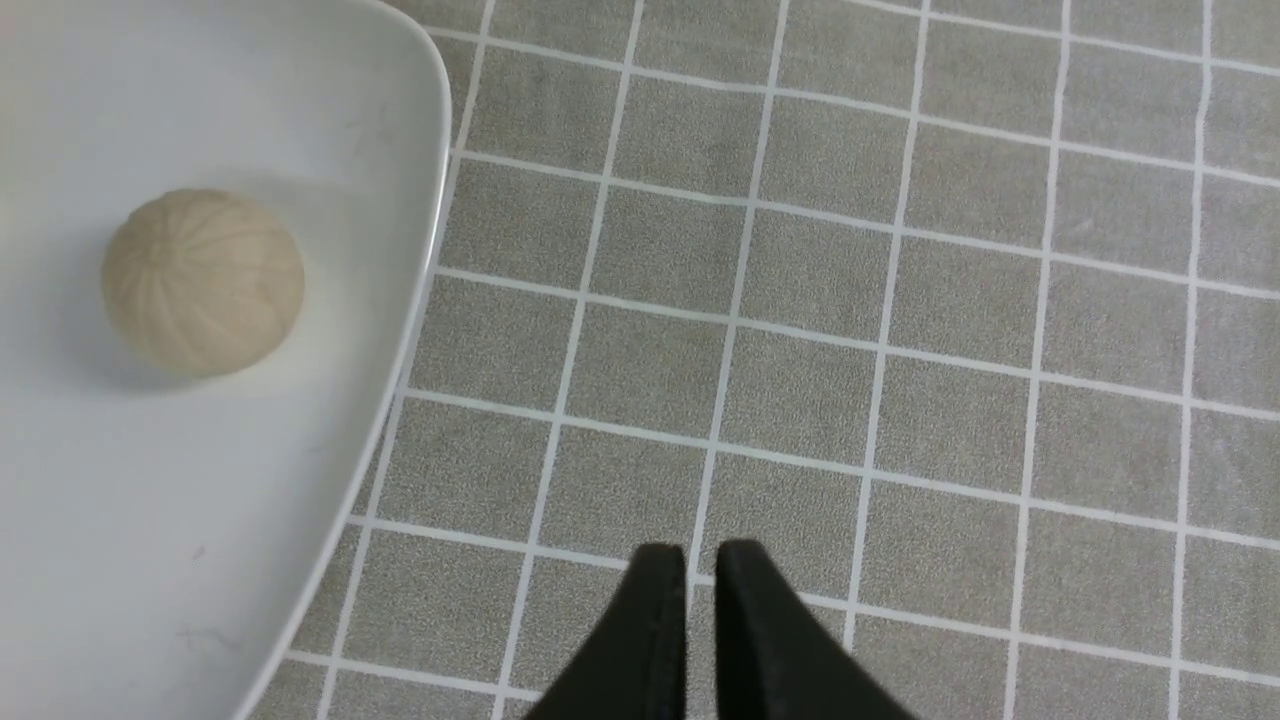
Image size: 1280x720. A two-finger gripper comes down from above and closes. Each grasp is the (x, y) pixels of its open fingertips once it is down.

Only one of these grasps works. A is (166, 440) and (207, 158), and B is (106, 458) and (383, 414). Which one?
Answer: A

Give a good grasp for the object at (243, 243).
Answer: [[132, 394], [308, 200]]

